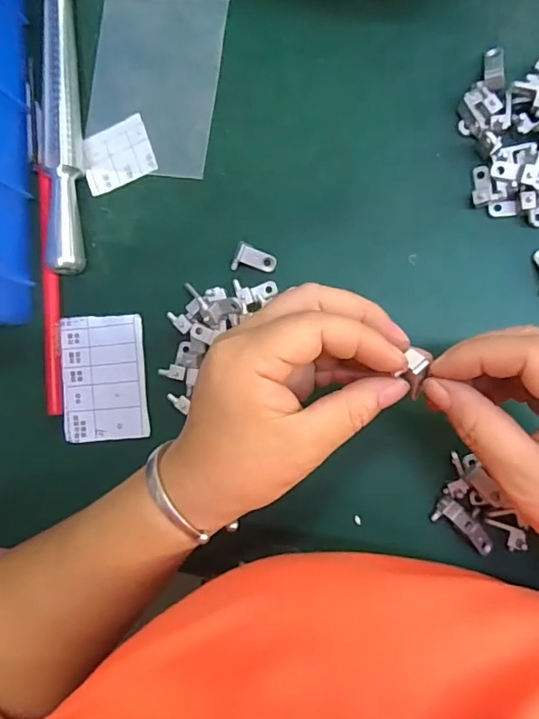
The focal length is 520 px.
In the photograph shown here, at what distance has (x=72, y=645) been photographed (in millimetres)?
233

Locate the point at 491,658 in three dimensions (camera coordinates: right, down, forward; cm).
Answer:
(8.3, 11.1, 18.8)

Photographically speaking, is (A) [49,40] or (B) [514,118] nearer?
(B) [514,118]

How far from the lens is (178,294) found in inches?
12.45

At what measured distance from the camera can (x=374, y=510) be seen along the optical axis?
0.298 metres

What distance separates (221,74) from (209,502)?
0.837 feet

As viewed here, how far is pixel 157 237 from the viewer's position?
12.76 inches

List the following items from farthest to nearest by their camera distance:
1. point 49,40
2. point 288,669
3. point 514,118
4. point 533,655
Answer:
point 49,40 → point 514,118 → point 533,655 → point 288,669

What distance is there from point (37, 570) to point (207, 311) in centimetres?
15.4

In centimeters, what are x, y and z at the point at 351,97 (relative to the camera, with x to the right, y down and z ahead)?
(5.0, -15.8, 31.1)

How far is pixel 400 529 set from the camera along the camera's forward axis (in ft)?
0.964

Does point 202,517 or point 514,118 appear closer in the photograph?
point 202,517

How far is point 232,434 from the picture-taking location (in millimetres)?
209

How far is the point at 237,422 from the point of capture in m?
0.208

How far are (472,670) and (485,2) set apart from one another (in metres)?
0.344

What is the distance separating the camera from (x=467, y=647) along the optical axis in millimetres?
191

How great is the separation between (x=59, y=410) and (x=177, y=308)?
0.327 feet

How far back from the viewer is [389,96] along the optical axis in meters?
0.306

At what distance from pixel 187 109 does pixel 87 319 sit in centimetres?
14.4

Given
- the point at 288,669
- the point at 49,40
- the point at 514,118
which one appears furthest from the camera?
the point at 49,40

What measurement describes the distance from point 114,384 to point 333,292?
6.52 inches

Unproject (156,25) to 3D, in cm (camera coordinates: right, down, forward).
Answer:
(-7.0, -20.8, 32.7)

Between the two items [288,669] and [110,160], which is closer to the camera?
[288,669]
